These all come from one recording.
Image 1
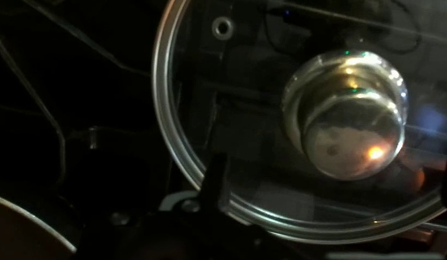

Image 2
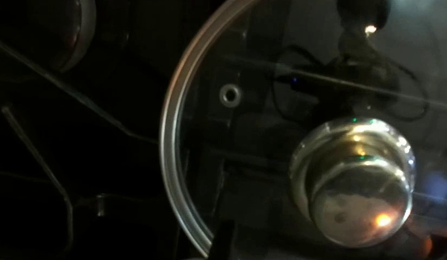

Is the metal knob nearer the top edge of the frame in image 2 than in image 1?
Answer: No
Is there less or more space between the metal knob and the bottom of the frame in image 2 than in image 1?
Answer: Less
